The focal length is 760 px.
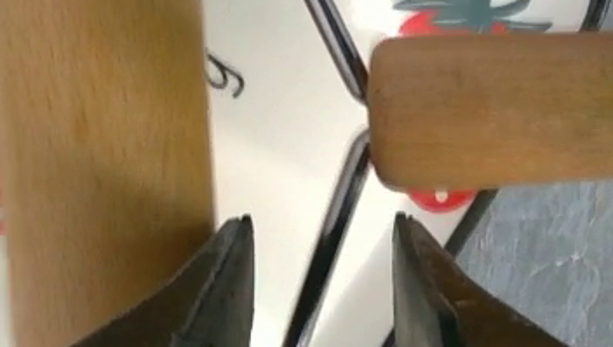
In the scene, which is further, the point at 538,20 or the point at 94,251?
the point at 538,20

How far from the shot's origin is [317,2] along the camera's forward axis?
0.253m

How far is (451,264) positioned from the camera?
0.119 metres

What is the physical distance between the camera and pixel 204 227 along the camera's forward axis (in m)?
0.156

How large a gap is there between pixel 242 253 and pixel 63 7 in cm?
5.7

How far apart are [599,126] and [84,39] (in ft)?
0.304

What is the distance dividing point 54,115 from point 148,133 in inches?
0.68

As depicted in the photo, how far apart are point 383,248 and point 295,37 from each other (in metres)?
0.082

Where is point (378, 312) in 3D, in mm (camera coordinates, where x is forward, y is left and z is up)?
(277, -27, -51)

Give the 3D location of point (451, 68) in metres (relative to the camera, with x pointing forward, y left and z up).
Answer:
(0.123, -0.024, 0.017)

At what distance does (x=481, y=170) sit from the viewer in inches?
4.98

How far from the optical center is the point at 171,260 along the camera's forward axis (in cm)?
14.9

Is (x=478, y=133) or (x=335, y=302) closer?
(x=478, y=133)

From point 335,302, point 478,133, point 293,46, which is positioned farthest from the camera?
point 335,302

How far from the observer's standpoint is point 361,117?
0.264m

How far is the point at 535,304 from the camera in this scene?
11.84 inches

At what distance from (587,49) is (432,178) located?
3.3 cm

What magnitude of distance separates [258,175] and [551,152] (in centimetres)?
14.7

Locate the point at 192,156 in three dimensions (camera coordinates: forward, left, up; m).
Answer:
(0.153, 0.023, 0.004)

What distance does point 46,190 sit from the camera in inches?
5.64

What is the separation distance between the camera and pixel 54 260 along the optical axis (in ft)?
0.472

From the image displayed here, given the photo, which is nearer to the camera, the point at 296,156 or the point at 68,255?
the point at 68,255

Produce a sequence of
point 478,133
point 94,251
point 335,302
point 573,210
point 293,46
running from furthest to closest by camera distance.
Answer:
point 573,210 → point 335,302 → point 293,46 → point 94,251 → point 478,133
